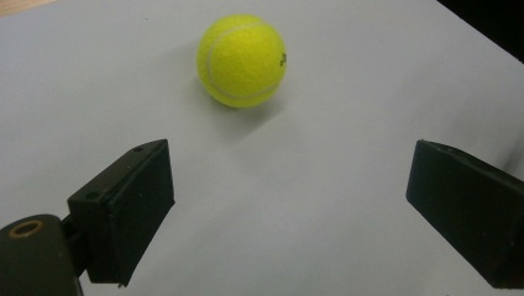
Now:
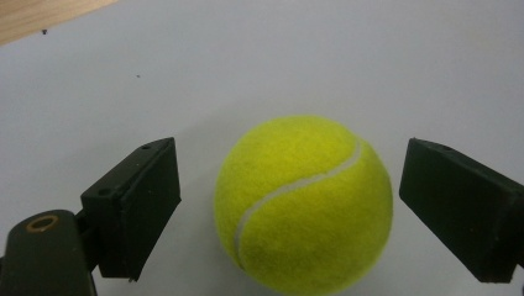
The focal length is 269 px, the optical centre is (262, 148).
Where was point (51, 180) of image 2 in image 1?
[99, 68]
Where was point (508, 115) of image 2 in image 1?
[382, 52]
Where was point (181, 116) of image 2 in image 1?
[174, 41]
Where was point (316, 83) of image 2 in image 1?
hidden
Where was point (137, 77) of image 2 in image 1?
[146, 20]
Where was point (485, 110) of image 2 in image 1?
[367, 49]
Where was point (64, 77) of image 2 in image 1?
[101, 17]
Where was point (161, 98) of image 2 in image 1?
[161, 31]
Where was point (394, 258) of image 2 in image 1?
[306, 117]
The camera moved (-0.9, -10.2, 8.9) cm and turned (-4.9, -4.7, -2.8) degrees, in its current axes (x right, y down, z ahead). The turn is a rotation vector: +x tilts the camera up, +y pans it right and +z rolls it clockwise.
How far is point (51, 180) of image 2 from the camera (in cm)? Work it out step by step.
Same point in image 1: (99, 68)
Lens distortion: small
With the camera's turn undone = (99, 68) rotated by (4.9, 4.7, 2.8) degrees = (128, 39)
Disparity in y = 39 - 180 = -141 px
Pixels from centre = 39 - 148 = -109 px
Depth = (focal length * move down - pixels from centre * move ahead) / disparity = (269 * (-10.2) - (-109) * 8.9) / (-141) = (-2743.8 - (-970.1)) / (-141) = -1773.7 / (-141) = 12.6 cm
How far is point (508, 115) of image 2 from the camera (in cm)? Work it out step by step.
Same point in image 1: (382, 52)
Lens distortion: small
With the camera's turn undone = (382, 52) rotated by (4.9, 4.7, 2.8) degrees = (420, 27)
Disparity in x = 420 - 508 = -88 px
Pixels from centre = 420 - 262 = 158 px
Depth = (focal length * move right - pixels from centre * move ahead) / disparity = (269 * (-0.9) - 158 * 8.9) / (-88) = (-242.1 - 1406.2) / (-88) = -1648.3 / (-88) = 18.7 cm
